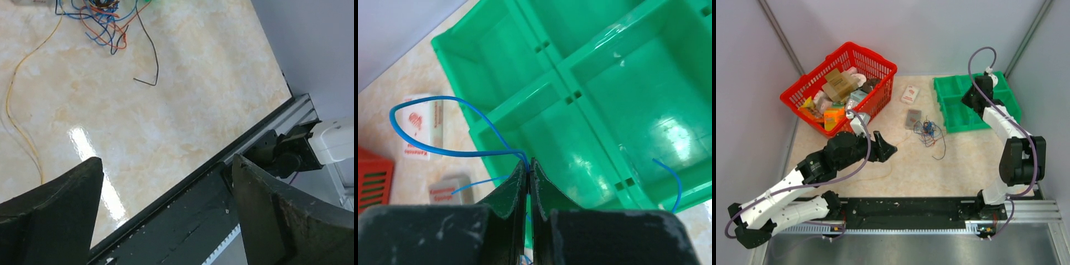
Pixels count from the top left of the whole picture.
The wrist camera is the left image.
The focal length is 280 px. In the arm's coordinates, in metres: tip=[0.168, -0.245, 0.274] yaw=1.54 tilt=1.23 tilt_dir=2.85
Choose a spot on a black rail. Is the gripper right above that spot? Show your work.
Black rail: pixel (203, 205)
Spot straight below the gripper: (51, 187)
Offset right in the image ≈ 0.254 m
Offset up in the image ≈ -0.020 m
Image right, in the arm's axes = (cos(yaw), sin(yaw)) = (cos(1.54), sin(1.54)) = (0.031, 1.000)
Image up, in the arm's axes = (-sin(yaw), cos(yaw)) = (-1.000, 0.031)
Move = offset right * image right + offset up * image up = 0.254 * (0.031, 1.000) + (-0.020) * (-1.000, 0.031) = (0.028, 0.253) m
New position = tip + move = (0.168, -0.245) + (0.028, 0.253) = (0.196, 0.008) m
Distance to move = sqrt(0.028^2 + 0.253^2) = 0.255 m
Lined up (within 0.02 m)? 0.255 >= 0.02, so no
